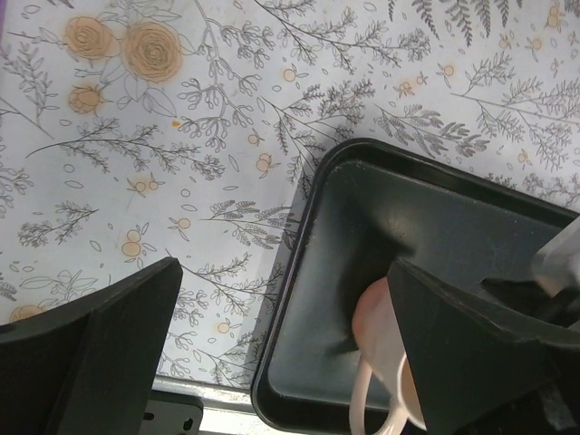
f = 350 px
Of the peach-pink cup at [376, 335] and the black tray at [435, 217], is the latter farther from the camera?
yes
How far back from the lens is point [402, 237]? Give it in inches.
Close to 11.9 inches.
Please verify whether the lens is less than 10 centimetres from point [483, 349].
yes
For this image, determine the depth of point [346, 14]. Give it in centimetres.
About 26.3 centimetres from the camera.
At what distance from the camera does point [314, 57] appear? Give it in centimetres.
Somewhere near 26.3 centimetres.
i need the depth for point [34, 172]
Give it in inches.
Its depth is about 9.3 inches.
